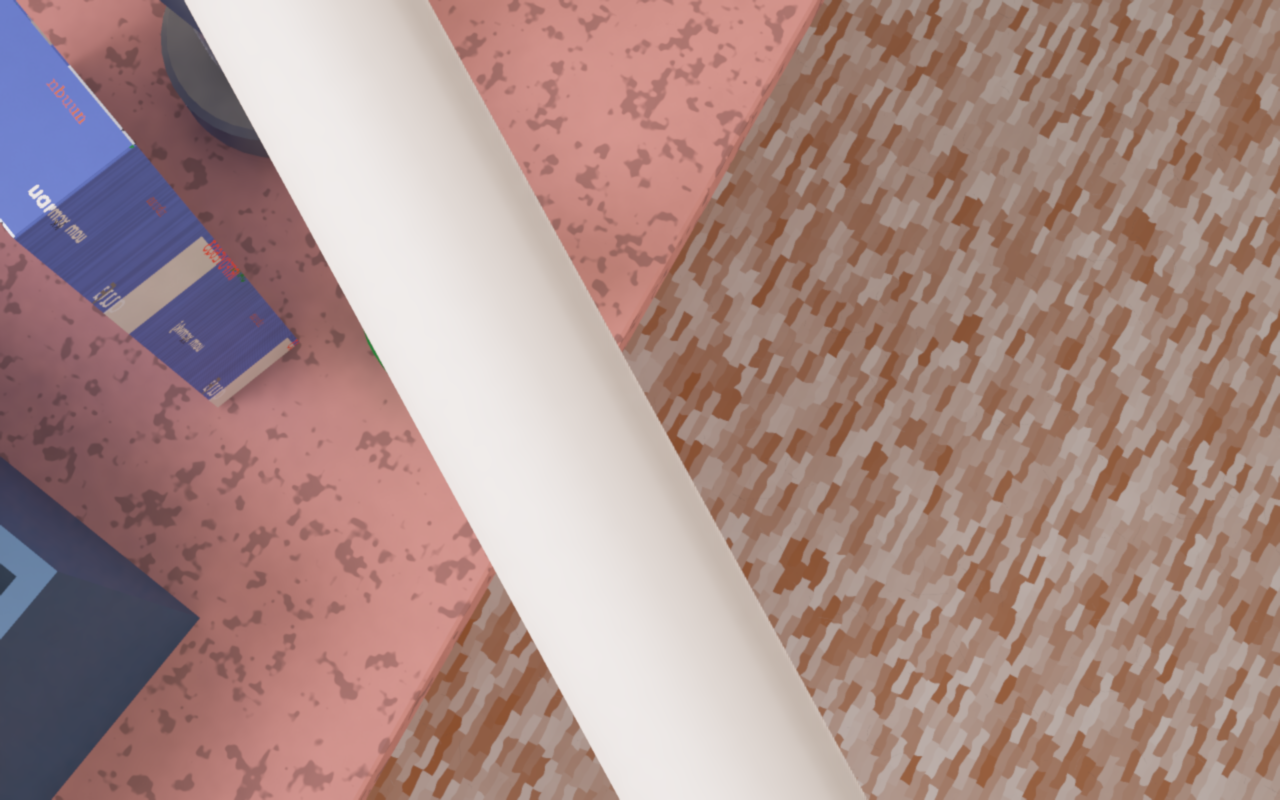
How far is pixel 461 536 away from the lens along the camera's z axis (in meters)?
0.900

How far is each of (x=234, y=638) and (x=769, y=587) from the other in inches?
29.40

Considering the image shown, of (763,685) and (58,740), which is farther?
(58,740)

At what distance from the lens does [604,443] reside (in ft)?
1.110

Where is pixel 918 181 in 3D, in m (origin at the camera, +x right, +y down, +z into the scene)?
(0.253, -0.199, 1.639)

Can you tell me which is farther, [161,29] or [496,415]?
[161,29]

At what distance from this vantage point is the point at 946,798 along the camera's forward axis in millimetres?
1531

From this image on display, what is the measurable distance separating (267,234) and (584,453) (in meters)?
0.630

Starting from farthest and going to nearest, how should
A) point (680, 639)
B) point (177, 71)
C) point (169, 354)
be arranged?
point (177, 71), point (169, 354), point (680, 639)

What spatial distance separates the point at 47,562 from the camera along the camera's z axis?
0.680m

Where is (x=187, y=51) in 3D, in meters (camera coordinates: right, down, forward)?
(-0.229, -0.177, 0.914)

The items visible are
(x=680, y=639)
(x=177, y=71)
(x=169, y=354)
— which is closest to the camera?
(x=680, y=639)

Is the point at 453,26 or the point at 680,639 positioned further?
the point at 453,26

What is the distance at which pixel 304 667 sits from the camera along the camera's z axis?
887 millimetres

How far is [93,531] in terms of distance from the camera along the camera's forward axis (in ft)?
2.957

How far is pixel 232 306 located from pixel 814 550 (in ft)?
2.783

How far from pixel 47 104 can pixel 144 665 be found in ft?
1.079

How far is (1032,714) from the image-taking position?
1544 millimetres

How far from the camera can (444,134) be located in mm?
341

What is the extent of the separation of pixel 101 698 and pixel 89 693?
22mm

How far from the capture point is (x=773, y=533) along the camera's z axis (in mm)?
1576

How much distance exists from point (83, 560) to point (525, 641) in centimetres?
81.8

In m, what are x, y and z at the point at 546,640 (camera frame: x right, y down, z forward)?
(-0.018, 0.046, 0.344)
